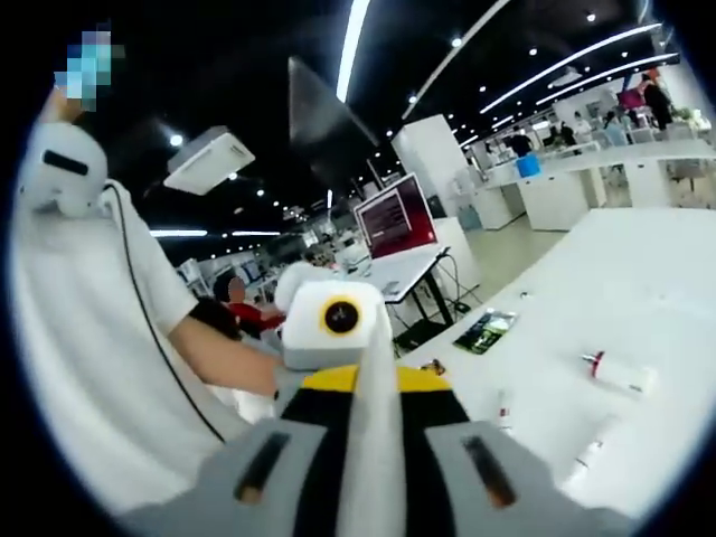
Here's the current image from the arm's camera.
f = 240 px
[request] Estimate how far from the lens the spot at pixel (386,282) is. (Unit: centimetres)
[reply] 67.7 centimetres
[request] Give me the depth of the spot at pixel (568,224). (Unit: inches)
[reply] 80.2 inches
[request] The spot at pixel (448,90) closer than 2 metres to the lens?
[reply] Nope
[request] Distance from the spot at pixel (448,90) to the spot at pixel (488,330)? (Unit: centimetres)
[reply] 453.8 centimetres
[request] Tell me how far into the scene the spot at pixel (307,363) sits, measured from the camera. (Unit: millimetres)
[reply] 143 millimetres
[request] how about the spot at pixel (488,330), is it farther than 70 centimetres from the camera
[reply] Nope
